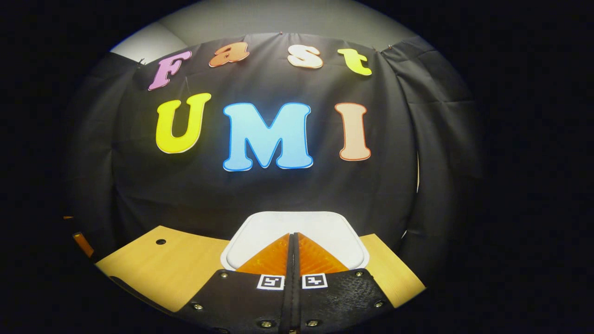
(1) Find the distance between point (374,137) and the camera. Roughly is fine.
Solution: 59 cm.
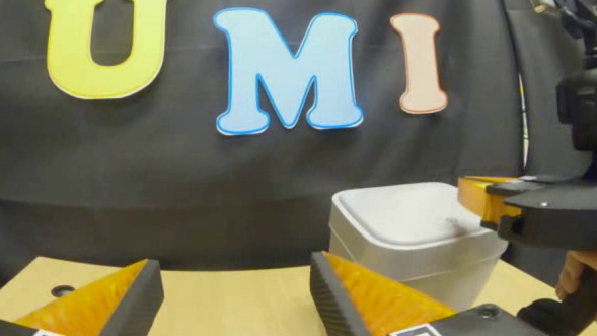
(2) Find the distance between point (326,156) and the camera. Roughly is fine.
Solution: 80 cm.
